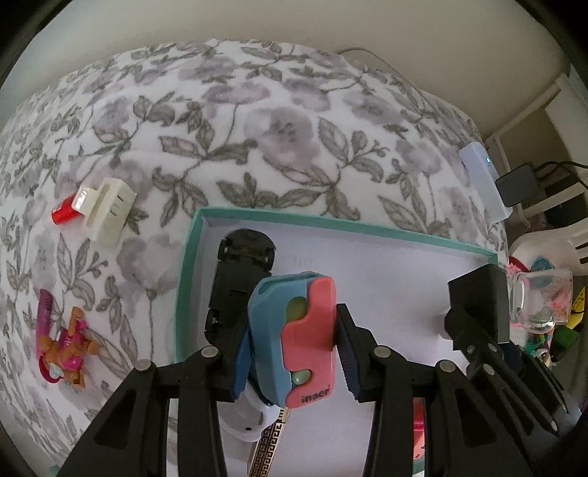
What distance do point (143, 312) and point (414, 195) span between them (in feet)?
0.871

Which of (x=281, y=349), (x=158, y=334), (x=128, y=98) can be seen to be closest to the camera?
(x=281, y=349)

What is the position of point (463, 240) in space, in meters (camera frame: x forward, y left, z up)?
(0.203, -0.194, 0.014)

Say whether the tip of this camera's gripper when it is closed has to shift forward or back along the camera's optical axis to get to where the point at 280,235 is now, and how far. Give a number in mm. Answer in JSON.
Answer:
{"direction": "forward", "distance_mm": 34}

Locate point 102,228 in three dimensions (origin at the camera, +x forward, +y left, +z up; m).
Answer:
(0.122, 0.141, 0.018)

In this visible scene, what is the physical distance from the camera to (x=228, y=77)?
0.645 feet

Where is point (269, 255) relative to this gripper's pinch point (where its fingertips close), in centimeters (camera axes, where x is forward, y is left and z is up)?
(1.1, 1.5, 3.2)

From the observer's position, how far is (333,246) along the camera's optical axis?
0.558 feet

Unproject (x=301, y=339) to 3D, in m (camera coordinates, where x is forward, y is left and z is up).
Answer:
(0.096, -0.004, -0.039)

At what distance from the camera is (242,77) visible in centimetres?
19.9

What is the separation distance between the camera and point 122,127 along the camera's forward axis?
0.538 ft

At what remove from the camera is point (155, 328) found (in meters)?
0.140

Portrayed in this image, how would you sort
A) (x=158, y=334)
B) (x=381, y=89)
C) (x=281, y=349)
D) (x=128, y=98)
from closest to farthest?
(x=281, y=349)
(x=158, y=334)
(x=128, y=98)
(x=381, y=89)

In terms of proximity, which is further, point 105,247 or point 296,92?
point 296,92

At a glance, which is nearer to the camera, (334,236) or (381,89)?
(334,236)

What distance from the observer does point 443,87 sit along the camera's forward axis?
10.44 inches

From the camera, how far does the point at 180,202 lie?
16.1 centimetres

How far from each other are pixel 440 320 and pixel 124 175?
0.323 metres

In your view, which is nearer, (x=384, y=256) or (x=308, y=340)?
(x=308, y=340)

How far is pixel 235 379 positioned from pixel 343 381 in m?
0.114

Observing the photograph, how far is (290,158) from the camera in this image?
0.184m

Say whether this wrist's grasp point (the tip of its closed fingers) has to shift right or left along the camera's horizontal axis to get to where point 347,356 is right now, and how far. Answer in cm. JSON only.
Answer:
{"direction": "right", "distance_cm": 2.3}

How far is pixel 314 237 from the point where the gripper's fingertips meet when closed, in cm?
6.1

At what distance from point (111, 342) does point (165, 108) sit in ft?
0.760

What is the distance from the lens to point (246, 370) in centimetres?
8.5

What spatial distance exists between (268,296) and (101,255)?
162 millimetres
